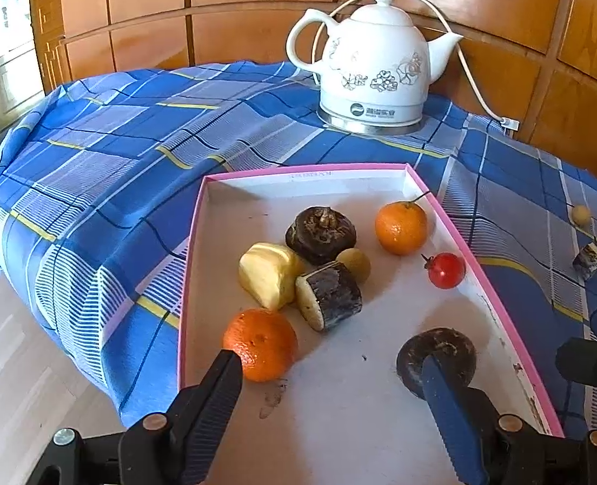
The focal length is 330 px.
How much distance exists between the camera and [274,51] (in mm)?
625

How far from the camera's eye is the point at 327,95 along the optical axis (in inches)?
16.39

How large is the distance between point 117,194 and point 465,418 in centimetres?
33.8

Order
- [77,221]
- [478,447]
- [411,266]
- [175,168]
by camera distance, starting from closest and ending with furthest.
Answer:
1. [478,447]
2. [411,266]
3. [77,221]
4. [175,168]

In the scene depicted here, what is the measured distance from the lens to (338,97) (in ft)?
1.318

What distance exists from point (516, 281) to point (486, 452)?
0.635 ft

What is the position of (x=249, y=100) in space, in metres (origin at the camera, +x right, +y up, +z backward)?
(-0.075, 0.209, -0.454)

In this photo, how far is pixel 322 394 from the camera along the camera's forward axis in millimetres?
169

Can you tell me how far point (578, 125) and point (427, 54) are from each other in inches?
12.43

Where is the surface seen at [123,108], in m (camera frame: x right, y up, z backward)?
(-0.339, 0.258, -0.537)

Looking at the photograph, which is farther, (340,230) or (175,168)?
(175,168)

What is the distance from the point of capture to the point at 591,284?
23.0 centimetres

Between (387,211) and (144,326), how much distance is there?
19.3cm

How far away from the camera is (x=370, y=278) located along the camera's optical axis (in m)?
0.230

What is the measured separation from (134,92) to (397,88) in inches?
21.59

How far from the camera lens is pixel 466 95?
1.605 ft

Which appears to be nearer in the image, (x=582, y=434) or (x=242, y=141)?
(x=582, y=434)

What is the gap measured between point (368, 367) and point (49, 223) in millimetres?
352

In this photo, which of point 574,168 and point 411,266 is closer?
point 411,266

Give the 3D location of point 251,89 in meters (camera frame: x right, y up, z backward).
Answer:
(-0.090, 0.277, -0.553)

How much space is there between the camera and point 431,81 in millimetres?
389

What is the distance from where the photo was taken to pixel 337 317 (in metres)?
0.183

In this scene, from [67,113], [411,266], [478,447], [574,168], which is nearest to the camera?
[478,447]
